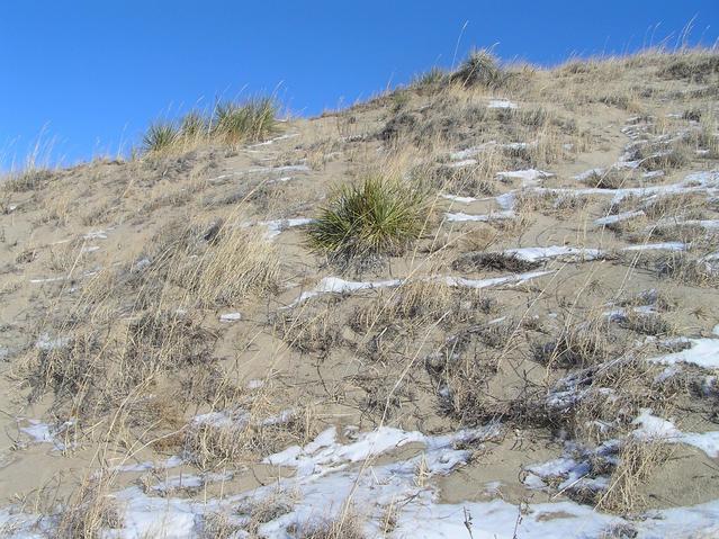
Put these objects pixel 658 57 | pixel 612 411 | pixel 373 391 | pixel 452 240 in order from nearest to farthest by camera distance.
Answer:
pixel 612 411
pixel 373 391
pixel 452 240
pixel 658 57

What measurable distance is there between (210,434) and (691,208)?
4918mm

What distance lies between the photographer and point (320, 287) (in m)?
5.48

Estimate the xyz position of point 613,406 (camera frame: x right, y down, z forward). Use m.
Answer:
(1.47, 0.80, 3.54)

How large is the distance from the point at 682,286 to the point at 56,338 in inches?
204

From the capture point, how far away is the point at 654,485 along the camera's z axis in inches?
121

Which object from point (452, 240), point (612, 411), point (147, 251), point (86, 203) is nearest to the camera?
point (612, 411)

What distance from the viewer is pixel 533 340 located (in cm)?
437

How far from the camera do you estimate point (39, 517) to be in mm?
3334

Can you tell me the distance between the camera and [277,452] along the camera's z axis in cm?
389

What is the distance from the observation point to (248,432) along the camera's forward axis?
13.0ft

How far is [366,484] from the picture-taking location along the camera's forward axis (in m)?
3.39

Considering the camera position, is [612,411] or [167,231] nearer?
[612,411]

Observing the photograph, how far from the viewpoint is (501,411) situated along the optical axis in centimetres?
381

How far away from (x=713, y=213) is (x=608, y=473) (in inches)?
145

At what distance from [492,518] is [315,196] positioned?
5128 millimetres

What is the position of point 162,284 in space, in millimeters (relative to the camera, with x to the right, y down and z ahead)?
(-1889, 140, 5850)

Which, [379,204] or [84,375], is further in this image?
[379,204]

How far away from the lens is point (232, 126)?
39.1 feet

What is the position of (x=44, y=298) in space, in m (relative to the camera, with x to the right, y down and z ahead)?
(-3.34, 0.31, 6.45)

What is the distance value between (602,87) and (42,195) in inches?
400

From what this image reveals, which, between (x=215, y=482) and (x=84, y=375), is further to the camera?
(x=84, y=375)

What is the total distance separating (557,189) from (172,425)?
5011 millimetres
